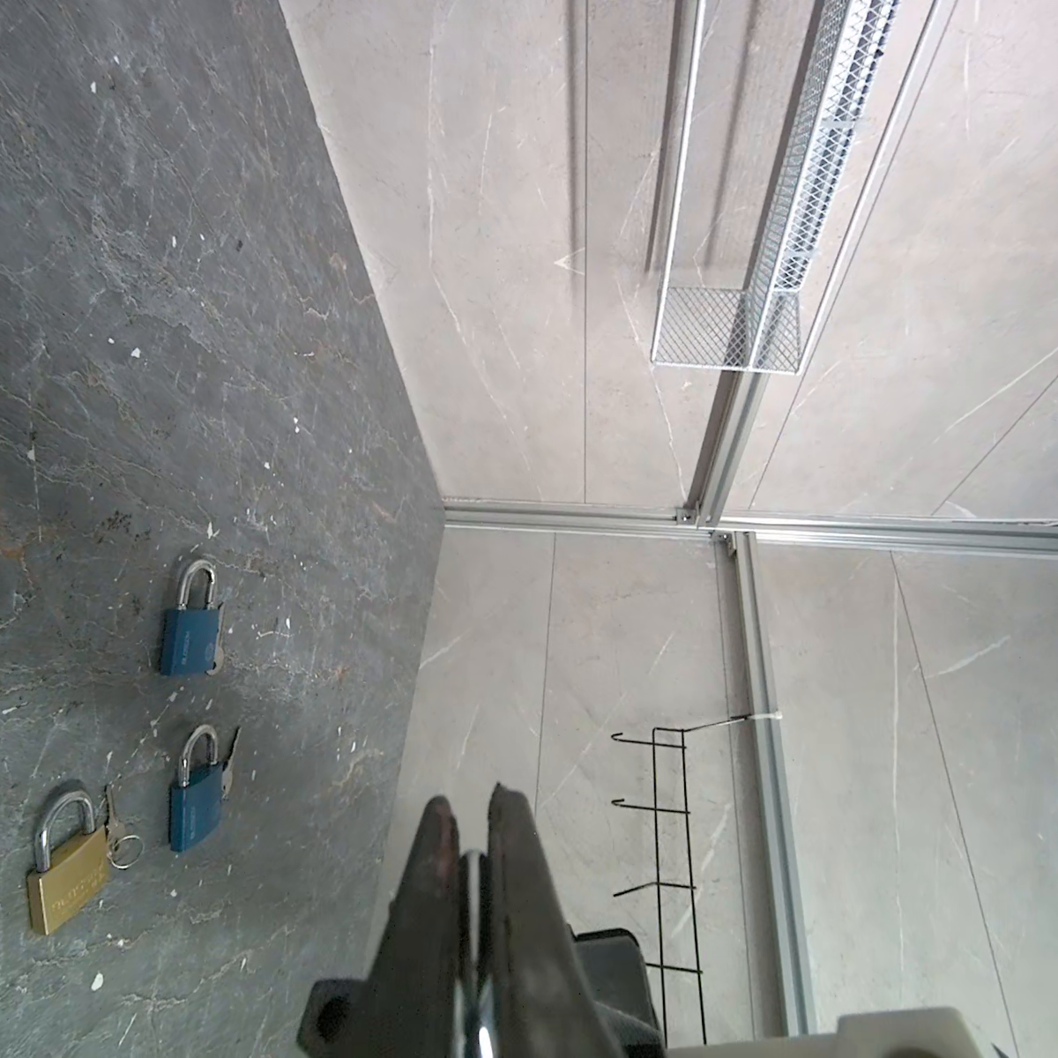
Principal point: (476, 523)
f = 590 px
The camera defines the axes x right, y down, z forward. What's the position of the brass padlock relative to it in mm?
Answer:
(-187, 159, 270)
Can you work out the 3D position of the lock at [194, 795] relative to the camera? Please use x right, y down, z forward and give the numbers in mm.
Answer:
(-168, 163, 350)
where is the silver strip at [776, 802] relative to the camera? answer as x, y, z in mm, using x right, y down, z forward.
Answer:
(365, 345, 725)
